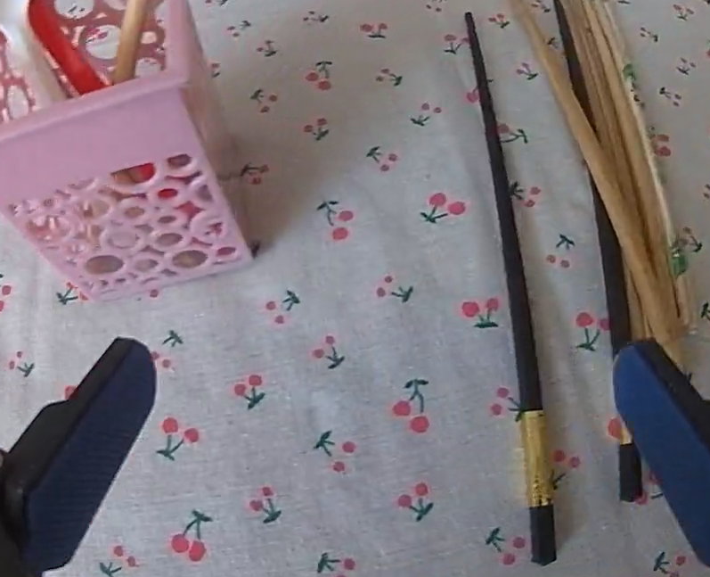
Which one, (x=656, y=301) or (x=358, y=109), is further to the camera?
(x=358, y=109)

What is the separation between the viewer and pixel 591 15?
0.246 metres

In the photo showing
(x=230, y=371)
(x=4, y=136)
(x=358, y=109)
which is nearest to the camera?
(x=4, y=136)

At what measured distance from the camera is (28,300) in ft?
0.657

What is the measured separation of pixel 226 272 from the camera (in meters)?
0.202

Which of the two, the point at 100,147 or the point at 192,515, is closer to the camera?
the point at 100,147

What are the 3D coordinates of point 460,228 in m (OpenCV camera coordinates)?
(0.040, -0.022, 0.205)

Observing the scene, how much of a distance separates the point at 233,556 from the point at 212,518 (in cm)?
1.5

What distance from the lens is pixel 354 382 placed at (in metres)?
0.184

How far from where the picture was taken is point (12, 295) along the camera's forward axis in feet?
0.659

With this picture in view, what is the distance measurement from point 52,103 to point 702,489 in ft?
0.614

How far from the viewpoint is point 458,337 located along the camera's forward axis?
188 mm

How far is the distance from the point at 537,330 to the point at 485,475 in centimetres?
5.5

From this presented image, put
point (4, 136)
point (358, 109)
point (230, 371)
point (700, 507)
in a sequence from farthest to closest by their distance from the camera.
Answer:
point (358, 109), point (230, 371), point (4, 136), point (700, 507)

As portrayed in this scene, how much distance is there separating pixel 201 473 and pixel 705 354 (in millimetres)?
184

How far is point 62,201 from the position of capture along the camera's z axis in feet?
0.462

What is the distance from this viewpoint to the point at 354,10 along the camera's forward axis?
25.7 cm

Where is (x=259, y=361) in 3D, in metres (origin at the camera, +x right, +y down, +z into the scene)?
(-0.033, 0.026, 0.188)

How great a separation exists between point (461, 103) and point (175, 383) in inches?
6.54

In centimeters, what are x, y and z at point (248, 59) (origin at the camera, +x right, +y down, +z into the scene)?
(-5.3, -10.9, 24.5)

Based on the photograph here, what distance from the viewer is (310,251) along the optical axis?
20.5 cm

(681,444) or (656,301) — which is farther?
(656,301)

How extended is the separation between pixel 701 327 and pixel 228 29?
0.853 feet
